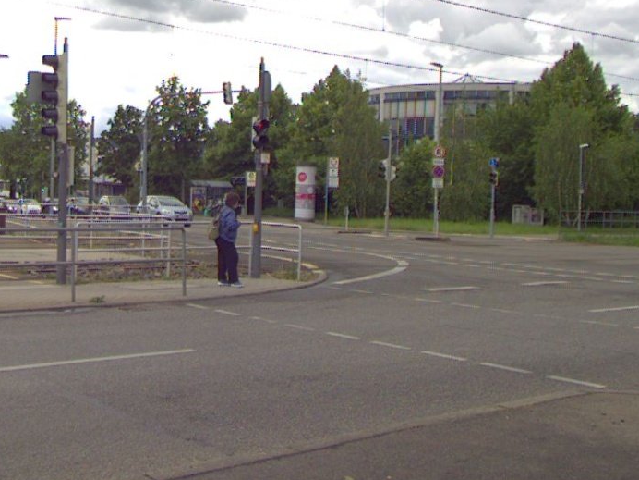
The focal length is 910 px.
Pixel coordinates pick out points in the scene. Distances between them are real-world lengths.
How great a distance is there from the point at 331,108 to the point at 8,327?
2621 inches

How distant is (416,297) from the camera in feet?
46.6

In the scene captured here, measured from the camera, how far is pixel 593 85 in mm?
71806

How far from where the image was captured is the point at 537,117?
68671 millimetres

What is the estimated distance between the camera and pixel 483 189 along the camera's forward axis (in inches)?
2348

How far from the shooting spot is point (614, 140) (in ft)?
210

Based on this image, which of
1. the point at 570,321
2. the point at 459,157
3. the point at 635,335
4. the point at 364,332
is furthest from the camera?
the point at 459,157

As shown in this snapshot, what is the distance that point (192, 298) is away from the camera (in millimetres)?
12688

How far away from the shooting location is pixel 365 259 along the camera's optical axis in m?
22.4

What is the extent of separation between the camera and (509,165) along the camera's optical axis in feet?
228

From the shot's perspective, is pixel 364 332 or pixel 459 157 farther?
pixel 459 157

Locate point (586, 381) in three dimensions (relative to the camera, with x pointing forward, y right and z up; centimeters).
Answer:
(767, 196, -103)

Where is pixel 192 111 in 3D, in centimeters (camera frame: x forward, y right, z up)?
(7433, -1042, 1013)

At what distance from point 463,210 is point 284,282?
45015 millimetres

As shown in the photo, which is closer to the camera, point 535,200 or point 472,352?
point 472,352

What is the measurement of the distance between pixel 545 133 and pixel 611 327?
5019 centimetres

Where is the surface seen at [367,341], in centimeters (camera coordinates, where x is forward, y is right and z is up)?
(965, 43, -99)

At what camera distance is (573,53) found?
72473mm

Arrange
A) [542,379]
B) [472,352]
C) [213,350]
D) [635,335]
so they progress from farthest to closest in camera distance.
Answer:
[635,335] > [472,352] > [213,350] > [542,379]

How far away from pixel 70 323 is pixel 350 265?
10.7m

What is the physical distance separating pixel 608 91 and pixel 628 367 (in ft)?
217

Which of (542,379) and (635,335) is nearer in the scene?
(542,379)

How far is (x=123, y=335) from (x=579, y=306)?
24.3 ft
